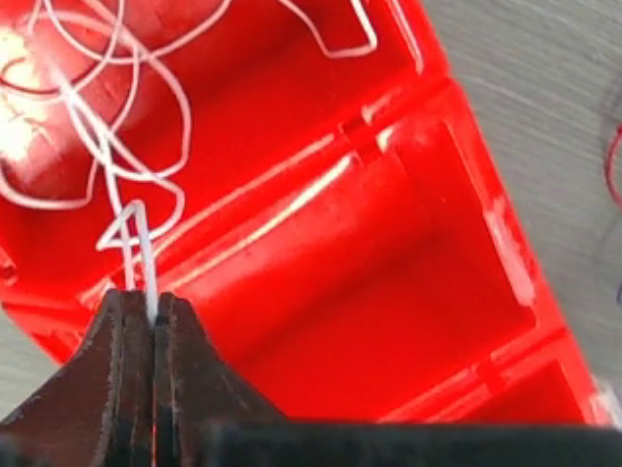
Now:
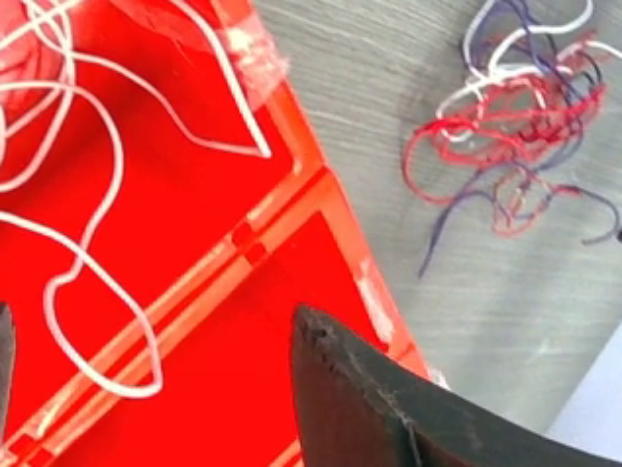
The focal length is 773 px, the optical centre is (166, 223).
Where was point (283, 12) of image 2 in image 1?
out of view
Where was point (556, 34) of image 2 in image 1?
out of view
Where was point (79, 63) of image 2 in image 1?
out of view
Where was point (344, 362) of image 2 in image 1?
on the gripper
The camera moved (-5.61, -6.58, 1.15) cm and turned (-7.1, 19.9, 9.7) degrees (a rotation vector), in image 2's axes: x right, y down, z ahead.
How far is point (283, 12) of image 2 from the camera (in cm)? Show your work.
In image 1: out of view, so can't triangulate
Depth ≈ 29.9 cm
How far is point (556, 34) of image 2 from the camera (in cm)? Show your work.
In image 1: out of view, so can't triangulate
Depth ≈ 40.6 cm
